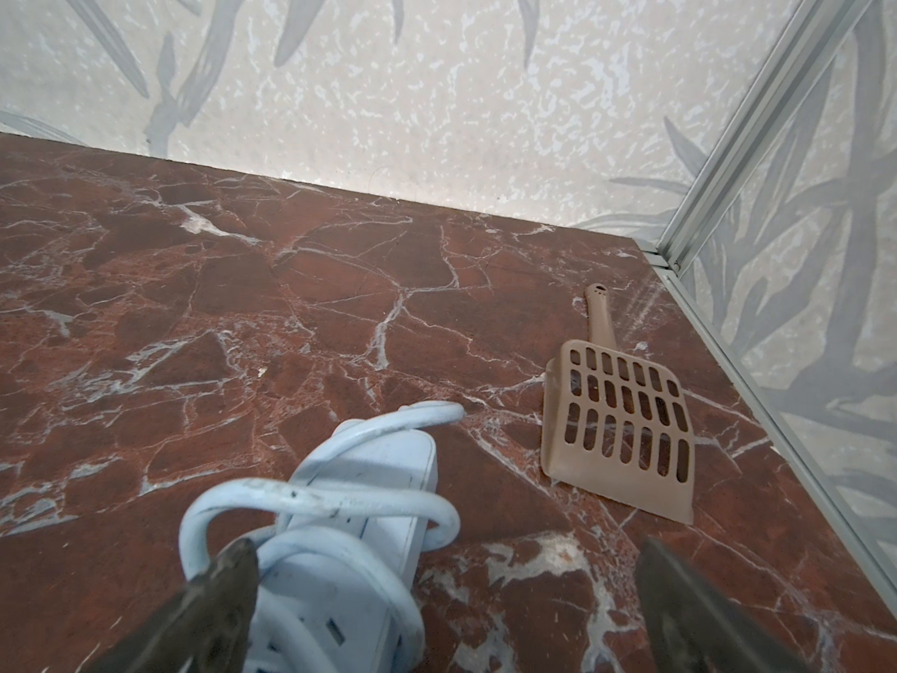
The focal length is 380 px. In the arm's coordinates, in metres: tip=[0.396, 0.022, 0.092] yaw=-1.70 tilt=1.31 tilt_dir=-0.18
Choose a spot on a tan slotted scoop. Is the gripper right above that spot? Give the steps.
Tan slotted scoop: at (619, 445)
Where the gripper would land: (412, 643)
Offset right in the picture: about 0.112 m
Offset up in the picture: about 0.086 m
Picture right, in the arm's axes = (cos(yaw), sin(yaw)) = (cos(-1.70), sin(-1.70)) = (-0.129, -0.992)
Picture up, in the arm's axes = (-sin(yaw), cos(yaw)) = (0.992, -0.129)
Move = offset right * picture right + offset up * picture up = 0.112 * (-0.129, -0.992) + 0.086 * (0.992, -0.129) = (0.071, -0.122) m
Goal = tip + move = (0.396, 0.022) + (0.071, -0.122) = (0.467, -0.100) m
Length of the move = sqrt(0.071^2 + (-0.122)^2) = 0.141 m
Lined up (within 0.02 m)? 0.141 >= 0.02, so no
